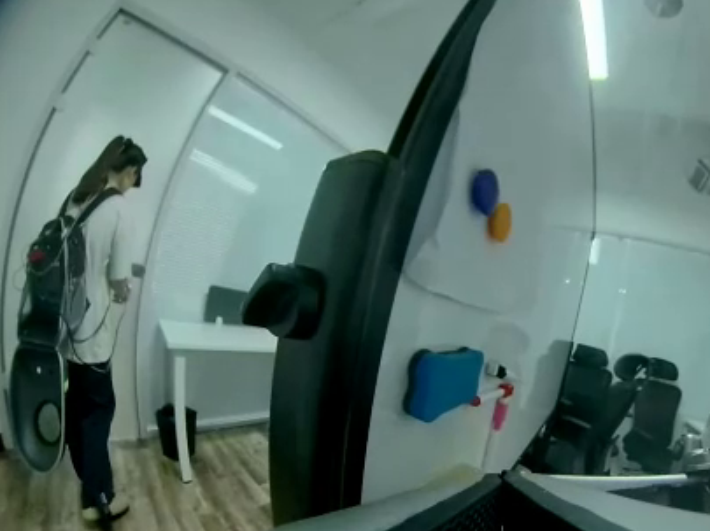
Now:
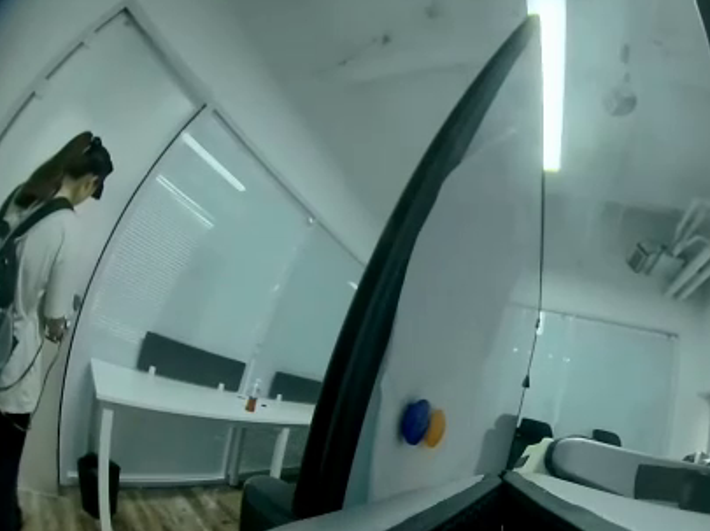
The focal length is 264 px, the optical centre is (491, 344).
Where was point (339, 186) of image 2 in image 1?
[375, 125]
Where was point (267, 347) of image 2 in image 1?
hidden
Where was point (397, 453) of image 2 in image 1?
[466, 214]
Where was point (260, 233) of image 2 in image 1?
[305, 181]
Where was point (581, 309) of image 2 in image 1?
[639, 231]
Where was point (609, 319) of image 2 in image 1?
[669, 242]
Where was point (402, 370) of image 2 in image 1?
[472, 123]
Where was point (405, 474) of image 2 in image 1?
[473, 252]
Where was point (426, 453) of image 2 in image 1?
[493, 255]
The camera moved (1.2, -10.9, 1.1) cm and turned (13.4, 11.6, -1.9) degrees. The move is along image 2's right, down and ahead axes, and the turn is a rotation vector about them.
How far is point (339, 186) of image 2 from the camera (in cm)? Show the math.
Match in image 1: (375, 125)
Lens distortion: too large to triangulate
Depth: about 207.9 cm
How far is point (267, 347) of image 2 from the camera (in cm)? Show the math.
Match in image 1: hidden, so can't triangulate
Depth: about 177.8 cm
